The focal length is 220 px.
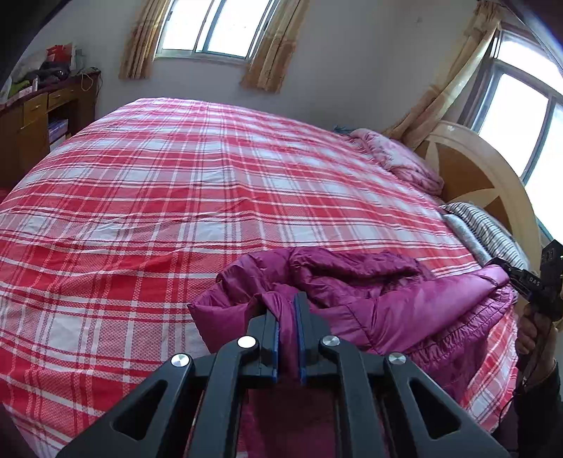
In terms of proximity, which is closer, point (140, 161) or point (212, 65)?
point (140, 161)

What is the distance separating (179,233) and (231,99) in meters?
1.783

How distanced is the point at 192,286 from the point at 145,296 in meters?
0.060

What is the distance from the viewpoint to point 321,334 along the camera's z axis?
0.265ft

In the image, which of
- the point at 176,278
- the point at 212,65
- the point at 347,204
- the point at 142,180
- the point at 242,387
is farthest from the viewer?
the point at 212,65

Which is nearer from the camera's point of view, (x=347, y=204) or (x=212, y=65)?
(x=347, y=204)

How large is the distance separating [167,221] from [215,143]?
1.188ft

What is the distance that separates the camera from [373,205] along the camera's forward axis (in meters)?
0.586

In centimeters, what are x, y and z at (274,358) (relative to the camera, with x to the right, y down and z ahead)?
(-0.3, 4.3, 7.1)

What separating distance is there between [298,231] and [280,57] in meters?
1.784

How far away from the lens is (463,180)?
87.8cm

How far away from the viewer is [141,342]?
16.9 cm

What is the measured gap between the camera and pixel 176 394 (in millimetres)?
46

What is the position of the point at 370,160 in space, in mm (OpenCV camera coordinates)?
(425, -397, 956)

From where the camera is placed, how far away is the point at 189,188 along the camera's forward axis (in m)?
0.371

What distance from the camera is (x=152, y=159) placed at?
40.5 cm

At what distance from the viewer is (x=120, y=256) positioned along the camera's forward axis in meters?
0.224
